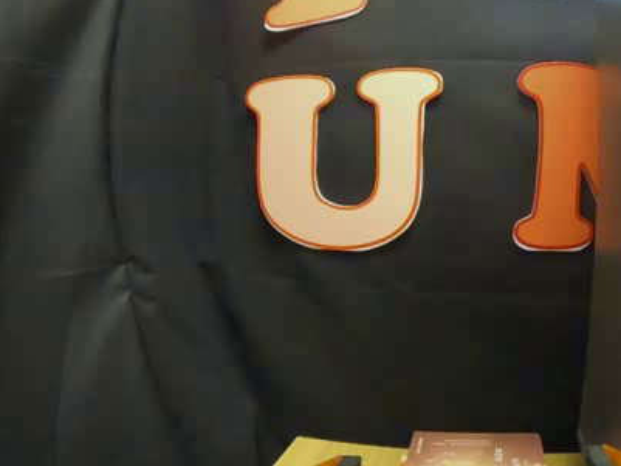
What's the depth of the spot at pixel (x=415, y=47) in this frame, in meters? The spot at pixel (x=415, y=47) has a depth from the camera of 0.763 meters.
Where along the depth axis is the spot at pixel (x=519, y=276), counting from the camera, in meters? The spot at pixel (x=519, y=276) sits 0.717 meters from the camera.
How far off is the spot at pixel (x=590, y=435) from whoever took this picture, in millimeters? Relative to the camera, the spot at pixel (x=590, y=435) sits at a depth of 501 millimeters.
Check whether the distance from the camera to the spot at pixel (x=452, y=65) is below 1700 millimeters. yes
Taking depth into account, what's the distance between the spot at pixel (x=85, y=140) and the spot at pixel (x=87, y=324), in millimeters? The spot at pixel (x=85, y=140) and the spot at pixel (x=87, y=324) are 343 millimeters apart.
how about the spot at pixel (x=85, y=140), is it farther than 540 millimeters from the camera yes
